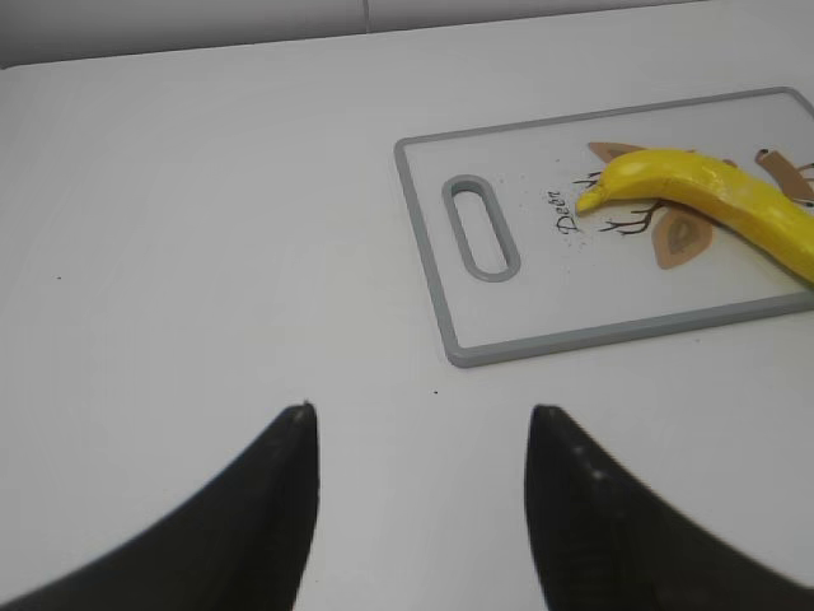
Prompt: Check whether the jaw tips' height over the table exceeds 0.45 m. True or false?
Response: false

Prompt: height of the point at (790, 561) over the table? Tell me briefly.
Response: It's 0.000 m up.

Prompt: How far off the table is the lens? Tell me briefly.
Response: It's 0.340 m up.

